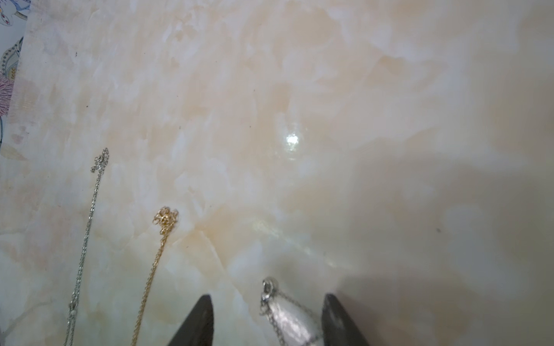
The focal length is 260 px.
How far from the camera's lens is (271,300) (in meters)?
0.12

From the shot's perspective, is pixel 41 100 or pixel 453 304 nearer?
pixel 453 304

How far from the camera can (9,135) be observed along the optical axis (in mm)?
435

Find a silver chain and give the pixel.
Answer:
(279, 330)

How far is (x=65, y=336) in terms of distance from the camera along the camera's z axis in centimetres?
22.9

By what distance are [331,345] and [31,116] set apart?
48.7 centimetres

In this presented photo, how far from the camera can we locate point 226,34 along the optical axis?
0.15m

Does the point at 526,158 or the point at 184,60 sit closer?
the point at 526,158

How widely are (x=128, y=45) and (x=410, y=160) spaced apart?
0.24m

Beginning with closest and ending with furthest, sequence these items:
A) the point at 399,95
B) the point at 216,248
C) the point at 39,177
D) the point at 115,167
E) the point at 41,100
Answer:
the point at 399,95
the point at 216,248
the point at 115,167
the point at 39,177
the point at 41,100

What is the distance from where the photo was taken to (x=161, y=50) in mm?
185

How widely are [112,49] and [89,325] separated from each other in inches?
8.84

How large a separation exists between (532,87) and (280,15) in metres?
0.10

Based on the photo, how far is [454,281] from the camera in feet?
0.27

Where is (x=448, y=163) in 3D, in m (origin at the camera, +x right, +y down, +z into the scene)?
(0.055, -0.003, 0.085)

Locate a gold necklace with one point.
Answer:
(145, 295)

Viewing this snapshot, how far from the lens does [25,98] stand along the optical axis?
1.314ft

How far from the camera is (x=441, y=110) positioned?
87mm

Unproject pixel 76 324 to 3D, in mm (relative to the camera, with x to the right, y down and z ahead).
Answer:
(-173, 122, 219)
